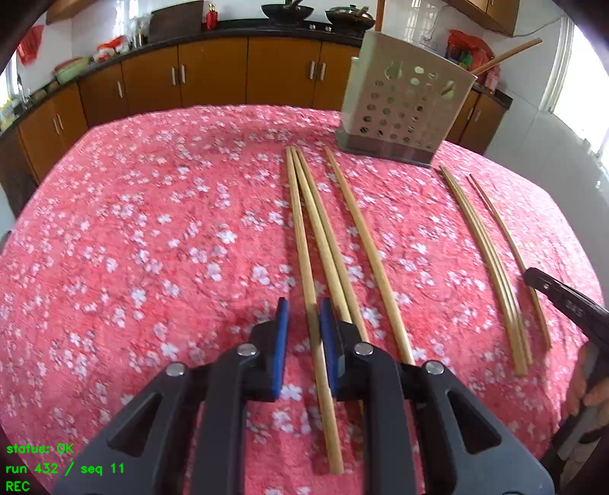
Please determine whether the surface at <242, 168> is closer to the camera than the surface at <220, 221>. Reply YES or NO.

NO

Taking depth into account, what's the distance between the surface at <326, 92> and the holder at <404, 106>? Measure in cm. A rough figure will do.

About 116 centimeters, straight-line.

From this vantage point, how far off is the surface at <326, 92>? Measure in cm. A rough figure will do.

I'd estimate 110 centimeters.

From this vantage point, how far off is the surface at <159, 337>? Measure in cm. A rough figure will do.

I'd estimate 11 centimeters.

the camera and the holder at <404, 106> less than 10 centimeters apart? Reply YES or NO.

NO

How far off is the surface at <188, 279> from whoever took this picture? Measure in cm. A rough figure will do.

It's roughly 13 centimeters from the lens.

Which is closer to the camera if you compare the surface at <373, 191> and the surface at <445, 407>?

Going with the surface at <445, 407>.

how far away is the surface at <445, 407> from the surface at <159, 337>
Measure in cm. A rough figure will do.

Just about 13 centimeters.

